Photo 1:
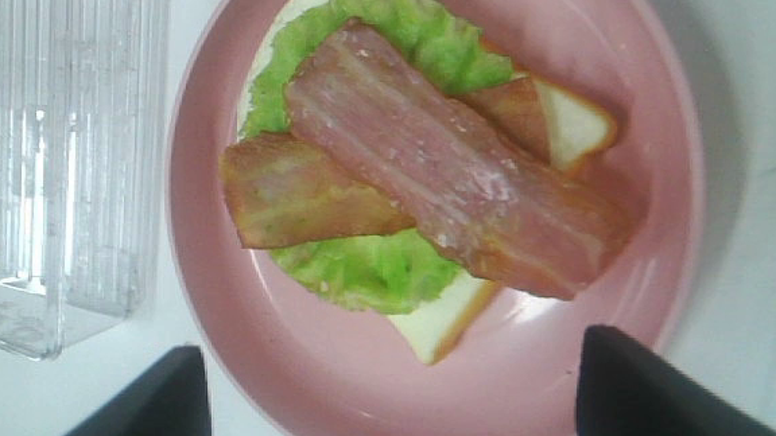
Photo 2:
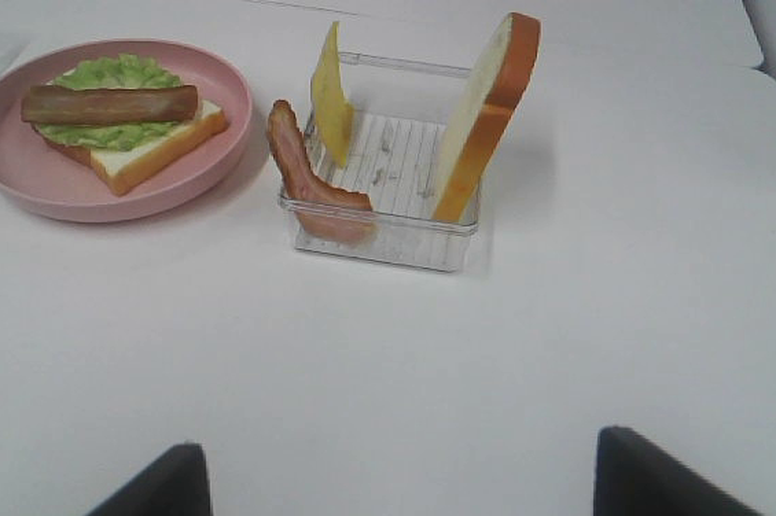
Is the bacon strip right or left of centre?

left

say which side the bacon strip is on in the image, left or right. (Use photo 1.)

right

